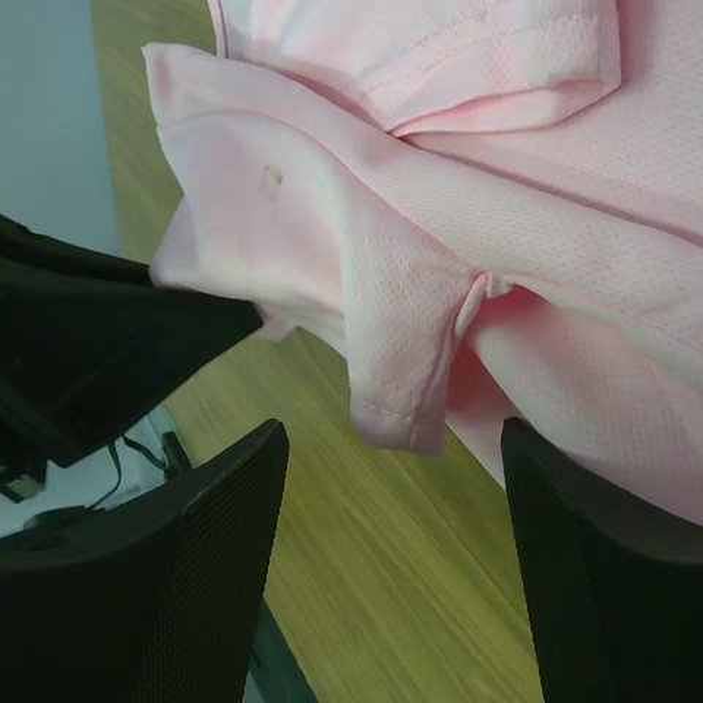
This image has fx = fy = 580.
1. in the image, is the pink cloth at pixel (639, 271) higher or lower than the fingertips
higher
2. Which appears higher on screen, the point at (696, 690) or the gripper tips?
the gripper tips
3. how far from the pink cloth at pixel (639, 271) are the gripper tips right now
7.3 cm
